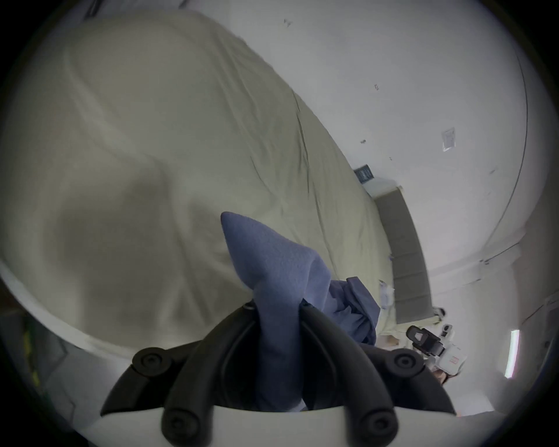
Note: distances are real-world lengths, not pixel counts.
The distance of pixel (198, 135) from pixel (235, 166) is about 78 millimetres.
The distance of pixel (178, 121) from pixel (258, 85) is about 381 millimetres.
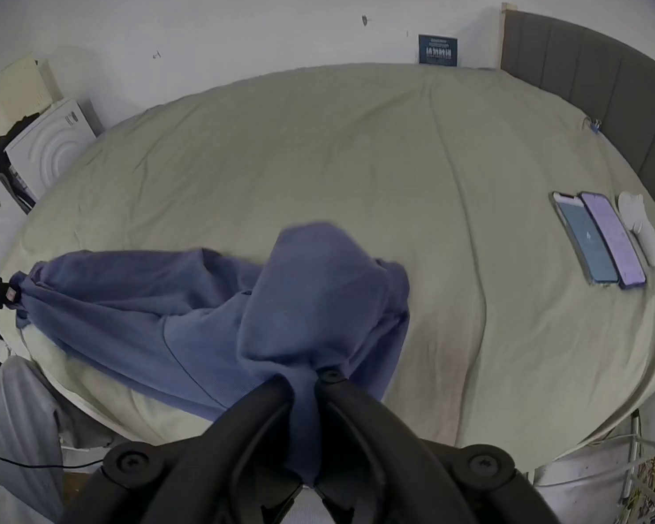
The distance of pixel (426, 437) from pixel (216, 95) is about 989 millimetres.
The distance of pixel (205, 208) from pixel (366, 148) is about 238 millimetres.
